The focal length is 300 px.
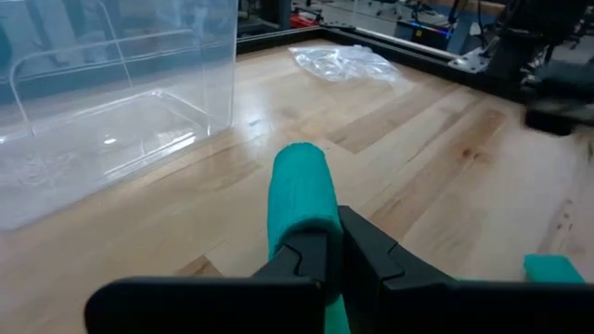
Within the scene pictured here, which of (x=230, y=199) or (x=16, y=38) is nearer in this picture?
(x=16, y=38)

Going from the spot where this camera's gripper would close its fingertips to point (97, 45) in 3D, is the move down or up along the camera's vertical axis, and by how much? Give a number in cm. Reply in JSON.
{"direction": "up", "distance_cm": 10.0}

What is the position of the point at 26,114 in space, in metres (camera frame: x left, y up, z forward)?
(0.170, 0.034, 0.186)

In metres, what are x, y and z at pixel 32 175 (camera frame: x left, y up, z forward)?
(0.184, -0.004, 0.206)

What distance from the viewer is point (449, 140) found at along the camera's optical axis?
1.171ft

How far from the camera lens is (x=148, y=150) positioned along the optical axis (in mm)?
270

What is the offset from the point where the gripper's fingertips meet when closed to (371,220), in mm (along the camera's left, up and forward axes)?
(-49, -22, 133)

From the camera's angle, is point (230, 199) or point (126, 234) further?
point (230, 199)

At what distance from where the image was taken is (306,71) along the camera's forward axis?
0.497m

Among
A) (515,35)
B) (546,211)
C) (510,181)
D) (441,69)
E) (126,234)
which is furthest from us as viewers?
(441,69)

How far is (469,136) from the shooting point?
37.0 centimetres

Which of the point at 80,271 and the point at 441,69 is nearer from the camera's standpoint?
the point at 80,271

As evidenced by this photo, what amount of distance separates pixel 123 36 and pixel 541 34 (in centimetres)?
52.4

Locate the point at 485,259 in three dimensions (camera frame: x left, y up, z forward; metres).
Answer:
(-0.139, -0.067, 0.221)

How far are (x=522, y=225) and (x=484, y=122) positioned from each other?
0.648 feet

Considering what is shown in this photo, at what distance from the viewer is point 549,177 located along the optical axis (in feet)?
1.032

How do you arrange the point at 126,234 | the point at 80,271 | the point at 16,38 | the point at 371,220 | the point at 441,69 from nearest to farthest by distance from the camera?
the point at 16,38 < the point at 80,271 < the point at 126,234 < the point at 371,220 < the point at 441,69

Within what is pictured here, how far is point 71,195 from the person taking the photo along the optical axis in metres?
0.233

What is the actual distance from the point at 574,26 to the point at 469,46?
5.511 ft

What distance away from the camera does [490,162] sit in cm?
32.8

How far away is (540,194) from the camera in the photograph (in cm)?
29.0

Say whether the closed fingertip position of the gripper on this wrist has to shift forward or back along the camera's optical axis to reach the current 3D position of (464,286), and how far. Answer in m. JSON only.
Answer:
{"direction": "back", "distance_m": 0.075}

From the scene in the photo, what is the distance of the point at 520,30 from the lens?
1.420 ft

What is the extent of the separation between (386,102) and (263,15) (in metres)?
2.502

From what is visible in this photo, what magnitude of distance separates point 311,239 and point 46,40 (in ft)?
0.662

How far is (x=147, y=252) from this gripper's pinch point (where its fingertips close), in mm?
151

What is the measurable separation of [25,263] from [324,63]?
0.441 m
